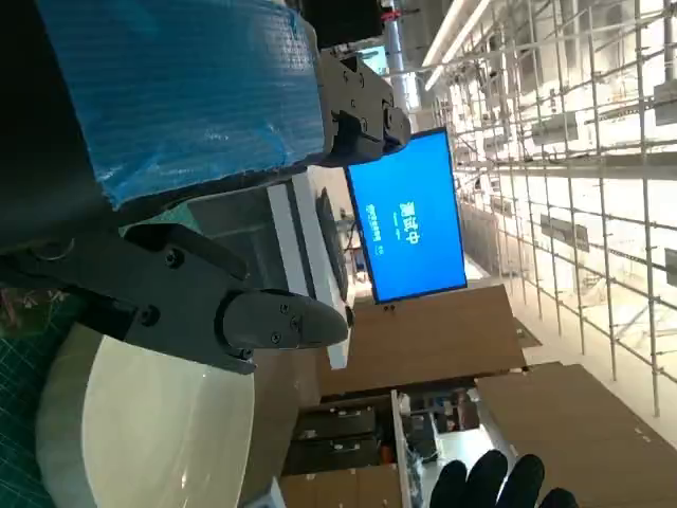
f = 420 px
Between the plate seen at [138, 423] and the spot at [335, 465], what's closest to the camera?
Should be the plate seen at [138, 423].

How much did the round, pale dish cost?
Can't tell from the photo.

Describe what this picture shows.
A sideways view past a black gripper with blue tape shows a pale round dish on a green grid mat, a lit blue screen, brown cardboard-coloured panels, dark fingertips and a metal grid along a bright wall.

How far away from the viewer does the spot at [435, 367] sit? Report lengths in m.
Roughly 3.96 m.

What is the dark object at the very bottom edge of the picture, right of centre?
It looks like the fingers of a black glove or hand.

